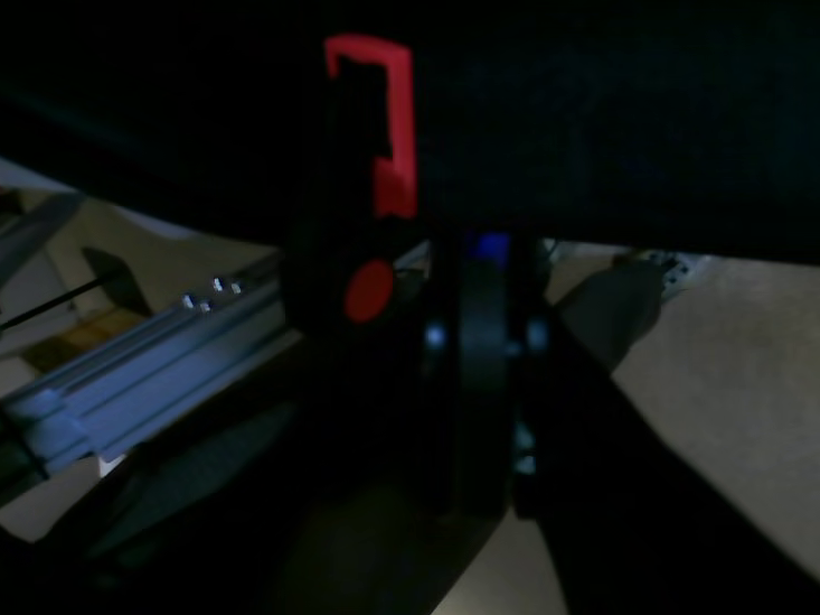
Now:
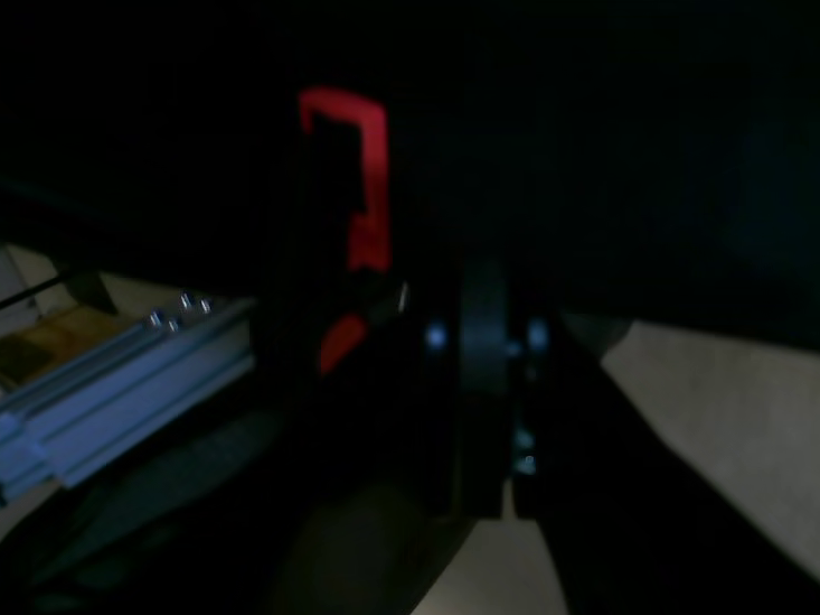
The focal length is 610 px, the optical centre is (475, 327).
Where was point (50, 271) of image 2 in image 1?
[88, 275]
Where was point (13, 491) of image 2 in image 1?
[55, 465]
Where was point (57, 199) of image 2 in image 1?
[92, 128]
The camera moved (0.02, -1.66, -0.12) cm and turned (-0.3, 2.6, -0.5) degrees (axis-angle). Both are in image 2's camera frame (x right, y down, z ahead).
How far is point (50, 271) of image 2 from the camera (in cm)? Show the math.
Same point in image 1: (88, 275)
Lens distortion: small
With the camera's turn undone = (88, 275) rotated by (0.3, -2.6, 0.5) degrees = (48, 267)
Shift in y = 267 − 271 = -4 px, too small to triangulate
Depth ≈ 169.3 cm
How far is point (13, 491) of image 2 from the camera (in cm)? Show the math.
Same point in image 1: (55, 465)
Lens distortion: small
With the camera's turn undone = (55, 465) rotated by (0.3, -2.6, 0.5) degrees = (12, 462)
Shift in y = 462 − 491 = -29 px
Pixels from centre = 462 − 327 = 135 px
Depth = (focal length × move down − pixels from centre × move ahead) ÷ shift = (610 × (-1.66) − 135 × (-0.12)) ÷ (-29) = (-1012.6 − (-16.2)) ÷ (-29) = -996.4 ÷ (-29) = 34.4 cm
